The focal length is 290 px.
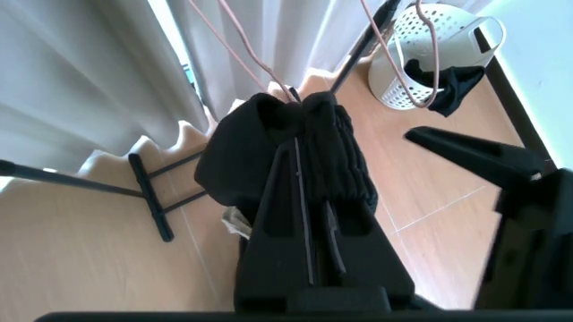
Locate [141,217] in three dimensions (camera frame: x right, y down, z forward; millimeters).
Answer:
(-591, 245, 1221)

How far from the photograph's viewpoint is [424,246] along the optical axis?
4.288ft

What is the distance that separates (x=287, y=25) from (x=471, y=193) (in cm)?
114.8

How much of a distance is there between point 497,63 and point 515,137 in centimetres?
38.6

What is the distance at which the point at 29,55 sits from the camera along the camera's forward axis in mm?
579

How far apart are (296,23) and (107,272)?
3.863 ft

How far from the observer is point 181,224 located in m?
1.230

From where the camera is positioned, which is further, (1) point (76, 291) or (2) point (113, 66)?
(1) point (76, 291)

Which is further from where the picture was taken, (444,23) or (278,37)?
(444,23)

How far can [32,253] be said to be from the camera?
1158mm

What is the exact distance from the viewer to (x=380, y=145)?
1388mm

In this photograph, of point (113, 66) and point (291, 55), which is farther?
point (291, 55)

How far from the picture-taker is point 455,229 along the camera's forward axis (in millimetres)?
1336

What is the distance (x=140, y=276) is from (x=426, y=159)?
136.2 centimetres

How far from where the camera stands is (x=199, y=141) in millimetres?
1303

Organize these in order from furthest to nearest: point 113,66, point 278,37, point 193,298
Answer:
point 193,298
point 278,37
point 113,66

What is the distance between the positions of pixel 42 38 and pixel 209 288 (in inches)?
39.34

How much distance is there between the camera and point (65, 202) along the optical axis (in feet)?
3.969

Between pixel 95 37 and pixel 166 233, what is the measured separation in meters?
0.823

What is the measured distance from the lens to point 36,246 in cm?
116.5

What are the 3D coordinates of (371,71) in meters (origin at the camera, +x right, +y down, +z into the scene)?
(0.415, -0.419, 1.395)

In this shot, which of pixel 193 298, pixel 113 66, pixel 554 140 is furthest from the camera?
pixel 554 140

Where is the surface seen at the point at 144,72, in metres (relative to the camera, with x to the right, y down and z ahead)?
(-0.389, -0.244, 0.820)
